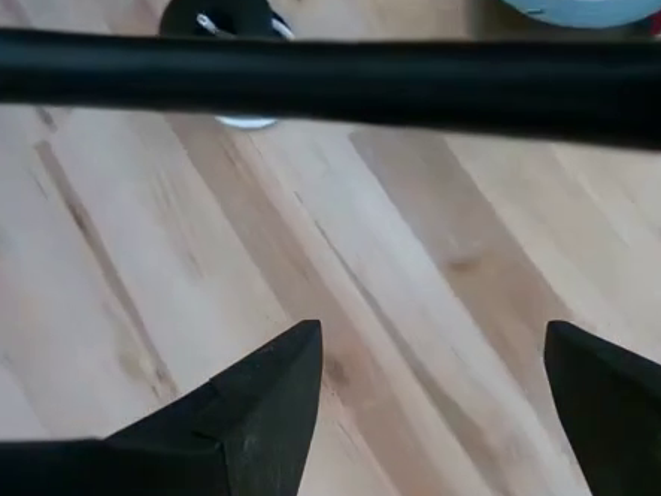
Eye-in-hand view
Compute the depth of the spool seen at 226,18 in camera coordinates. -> Somewhere near 26.8 centimeters.
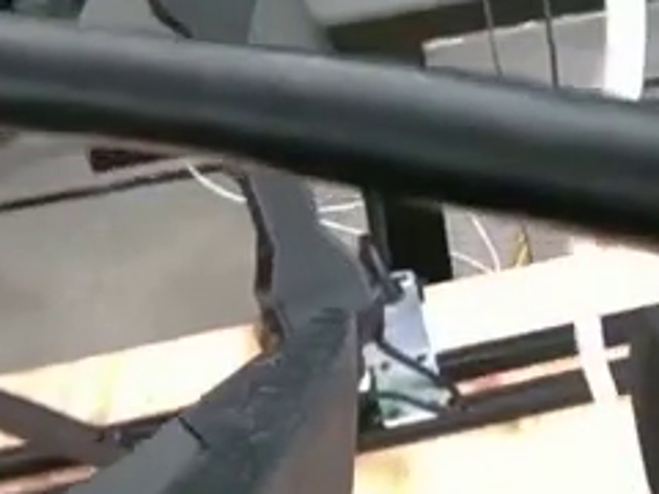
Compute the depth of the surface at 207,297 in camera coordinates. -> Somewhere near 224.1 centimeters.
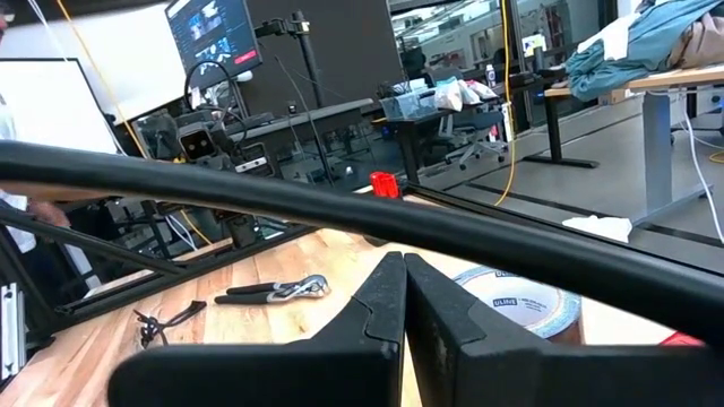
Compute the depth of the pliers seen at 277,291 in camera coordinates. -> Somewhere near 53.0 centimeters.
